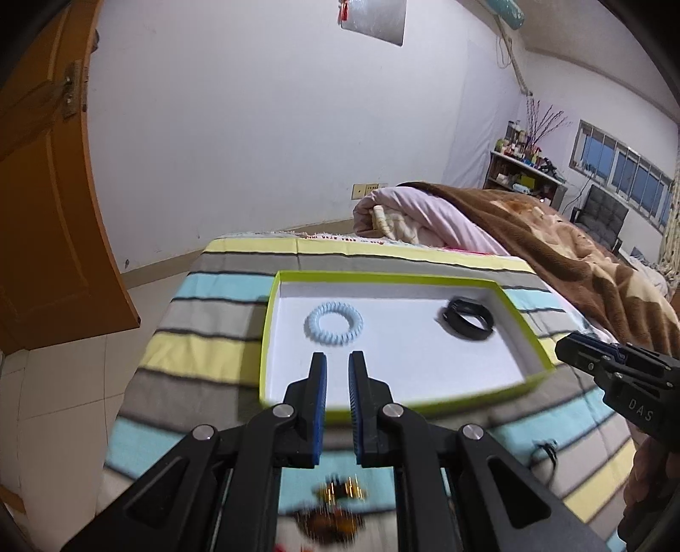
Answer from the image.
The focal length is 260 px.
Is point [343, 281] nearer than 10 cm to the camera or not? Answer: no
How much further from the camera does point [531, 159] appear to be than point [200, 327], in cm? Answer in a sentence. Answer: I'd say 145.9 cm.
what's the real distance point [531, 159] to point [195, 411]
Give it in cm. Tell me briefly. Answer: Somewhere around 280.9 cm.
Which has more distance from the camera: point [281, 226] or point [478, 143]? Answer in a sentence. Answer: The farther one is point [478, 143].
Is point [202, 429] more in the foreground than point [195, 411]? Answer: yes
